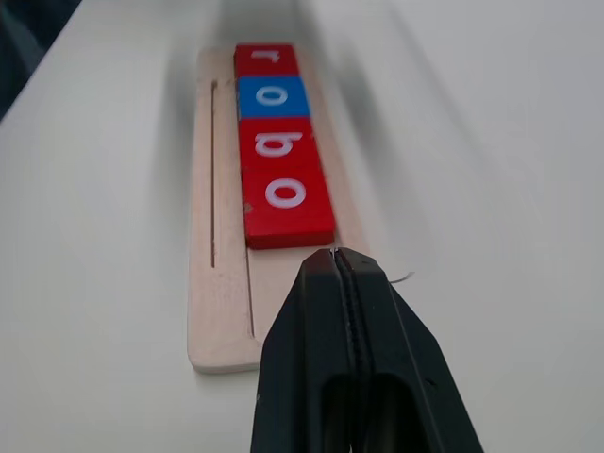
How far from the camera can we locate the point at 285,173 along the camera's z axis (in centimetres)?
15.5

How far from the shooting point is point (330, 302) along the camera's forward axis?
67 millimetres

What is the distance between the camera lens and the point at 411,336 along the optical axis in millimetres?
65

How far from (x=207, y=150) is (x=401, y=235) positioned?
97 mm

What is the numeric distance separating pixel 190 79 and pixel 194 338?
0.151m

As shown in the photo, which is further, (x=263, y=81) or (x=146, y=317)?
(x=263, y=81)

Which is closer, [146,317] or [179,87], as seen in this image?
[146,317]

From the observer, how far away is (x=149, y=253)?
0.487 feet

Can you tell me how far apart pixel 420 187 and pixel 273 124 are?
0.074 m

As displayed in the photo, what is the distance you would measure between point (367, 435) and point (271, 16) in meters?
0.267

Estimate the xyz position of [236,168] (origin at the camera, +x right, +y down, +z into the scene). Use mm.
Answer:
(-27, -25, 165)

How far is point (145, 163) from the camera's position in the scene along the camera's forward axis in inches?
6.91

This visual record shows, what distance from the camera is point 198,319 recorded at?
0.131 meters

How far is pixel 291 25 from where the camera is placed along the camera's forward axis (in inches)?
9.86

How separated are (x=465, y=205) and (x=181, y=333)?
0.132 meters

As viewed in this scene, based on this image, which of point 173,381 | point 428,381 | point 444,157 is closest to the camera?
point 428,381

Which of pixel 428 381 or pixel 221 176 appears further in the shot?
pixel 221 176

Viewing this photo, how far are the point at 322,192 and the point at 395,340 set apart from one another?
96 millimetres

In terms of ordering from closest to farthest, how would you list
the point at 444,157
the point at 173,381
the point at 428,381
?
1. the point at 428,381
2. the point at 173,381
3. the point at 444,157

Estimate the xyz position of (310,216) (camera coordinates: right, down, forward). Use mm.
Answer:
(5, -3, 143)

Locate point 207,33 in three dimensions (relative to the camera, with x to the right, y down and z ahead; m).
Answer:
(-0.059, -0.125, 0.241)

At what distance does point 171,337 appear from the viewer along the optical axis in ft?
0.427

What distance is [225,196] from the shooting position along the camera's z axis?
6.22 inches
